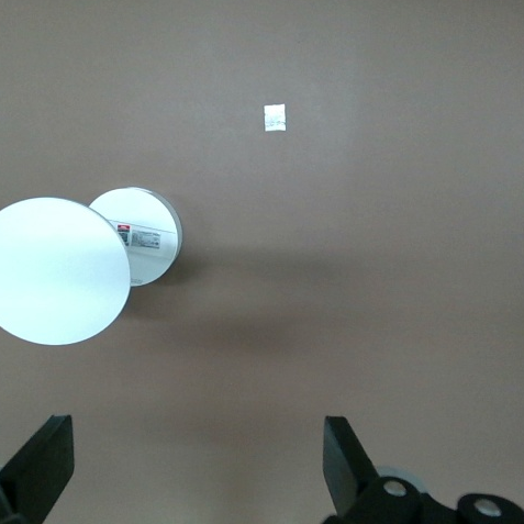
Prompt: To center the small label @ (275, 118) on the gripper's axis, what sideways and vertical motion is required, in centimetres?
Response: 6.7 centimetres to the right, then 20.5 centimetres up.

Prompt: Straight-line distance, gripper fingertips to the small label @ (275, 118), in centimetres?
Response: Around 41.5 centimetres.

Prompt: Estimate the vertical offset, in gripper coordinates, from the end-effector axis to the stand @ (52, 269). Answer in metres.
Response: 0.045 metres up.

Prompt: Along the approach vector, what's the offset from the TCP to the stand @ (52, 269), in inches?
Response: Around 6.4 inches.

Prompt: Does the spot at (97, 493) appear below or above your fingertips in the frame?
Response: Below.

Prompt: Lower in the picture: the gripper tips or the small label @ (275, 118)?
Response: The gripper tips.

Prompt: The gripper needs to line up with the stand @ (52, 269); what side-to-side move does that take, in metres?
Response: 0.122 metres to the left.

